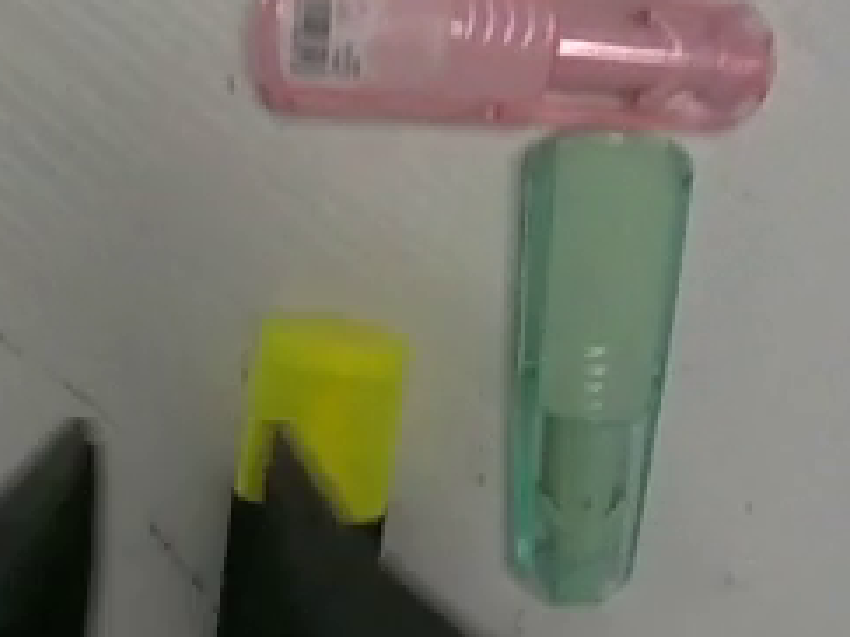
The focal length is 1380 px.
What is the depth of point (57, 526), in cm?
11.0
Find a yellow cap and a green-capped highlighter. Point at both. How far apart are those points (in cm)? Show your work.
Yellow cap: at (330, 372), depth ~ 23.5 cm
Green-capped highlighter: at (603, 197), depth ~ 22.8 cm
Offset in the image plane ~ 5.4 cm
Depth offset = 23.5 - 22.8 = 0.7 cm
Distance = sqrt(offset in the image plane**2 + depth offset**2) = sqrt(5.4**2 + 0.7**2) = 5.4 cm
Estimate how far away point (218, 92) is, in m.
0.239
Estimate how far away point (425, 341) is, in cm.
24.6
